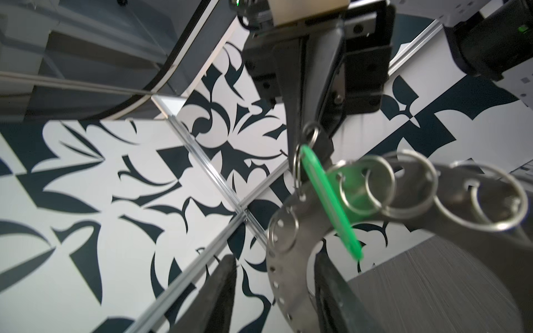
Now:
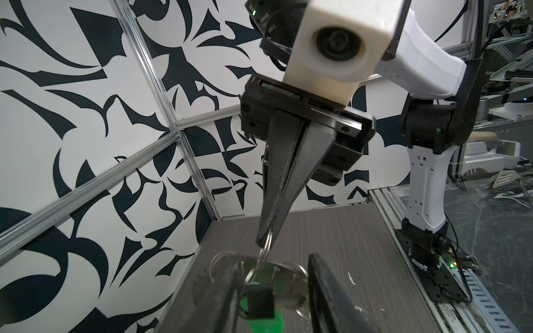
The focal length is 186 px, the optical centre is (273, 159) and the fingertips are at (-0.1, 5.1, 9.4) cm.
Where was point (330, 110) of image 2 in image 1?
[332, 18]
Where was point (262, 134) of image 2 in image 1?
[277, 90]
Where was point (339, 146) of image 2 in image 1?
[360, 53]
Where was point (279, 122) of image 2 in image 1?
[280, 55]
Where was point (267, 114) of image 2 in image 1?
[269, 59]
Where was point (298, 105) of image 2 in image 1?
[294, 29]
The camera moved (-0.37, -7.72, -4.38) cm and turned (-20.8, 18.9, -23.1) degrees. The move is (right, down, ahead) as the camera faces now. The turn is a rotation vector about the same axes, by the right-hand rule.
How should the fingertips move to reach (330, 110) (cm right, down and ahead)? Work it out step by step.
Match in image 1: (332, 18)
Lens distortion: small
With the camera's turn undone = (332, 18) rotated by (20.8, -18.9, 23.1) degrees = (359, -64)
Disparity in y = -64 - 110 = -174 px
Pixels from centre = -64 - 159 = -223 px
Depth = (focal length * move down - pixels from centre * move ahead) / disparity = (186 * (-7.72) - (-223) * (-4.38)) / (-174) = (-1435.92 - 976.74) / (-174) = -2412.66 / (-174) = 13.9 cm
Right of the camera ~ 4.3 cm
Down from the camera ~ -3.4 cm
From the fingertips = (right, down, depth) - fingertips = (4.3, -3.4, 13.9) - (-0.1, 5.1, 9.4) = (4.4, -8.5, 4.5) cm
Would the fingertips close on that exact spot? no
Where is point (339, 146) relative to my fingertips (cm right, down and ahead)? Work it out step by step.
Match in image 1: (360, 53)
Lens distortion: small
With the camera's turn undone = (360, 53) rotated by (20.8, -18.9, 23.1) degrees = (359, 6)
Disparity in y = 6 - 146 = -140 px
Pixels from centre = 6 - 159 = -153 px
Depth = (focal length * move down - pixels from centre * move ahead) / disparity = (186 * (-7.72) - (-153) * (-4.38)) / (-140) = (-1435.92 - 670.14) / (-140) = -2106.06 / (-140) = 15.0 cm
Right of the camera ~ 5.4 cm
Down from the camera ~ -0.9 cm
From the fingertips = (right, down, depth) - fingertips = (5.4, -0.9, 15.0) - (-0.1, 5.1, 9.4) = (5.5, -6.0, 5.6) cm
Would the fingertips close on that exact spot? no
